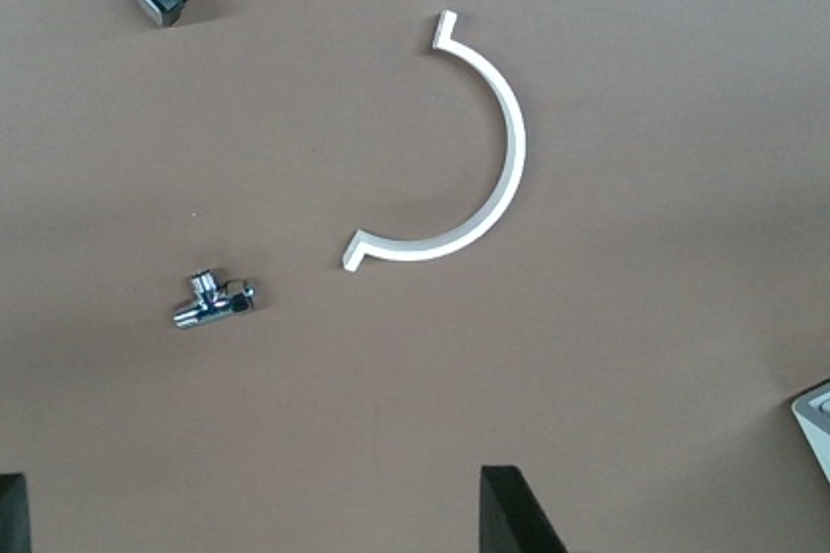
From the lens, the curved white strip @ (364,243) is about 0.553 metres away.
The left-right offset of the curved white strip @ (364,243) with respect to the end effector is 0.051 metres to the right.
